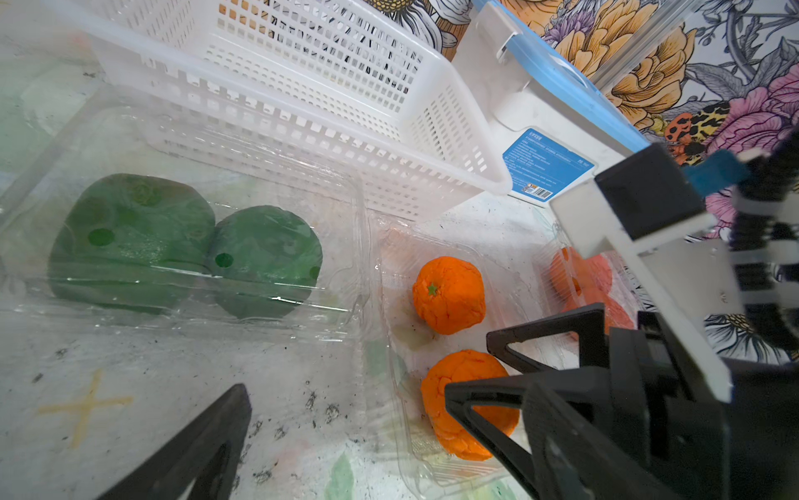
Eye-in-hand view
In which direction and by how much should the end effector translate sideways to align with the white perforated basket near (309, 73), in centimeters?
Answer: Roughly 10.9 centimeters to the left for the white perforated basket near (309, 73).
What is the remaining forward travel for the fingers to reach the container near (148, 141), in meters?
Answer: About 0.164 meters, forward only.
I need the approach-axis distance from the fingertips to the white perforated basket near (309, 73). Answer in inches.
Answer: The white perforated basket near (309, 73): 14.5 inches.
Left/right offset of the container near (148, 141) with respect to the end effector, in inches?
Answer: Roughly 7.4 inches to the left for the container near (148, 141).
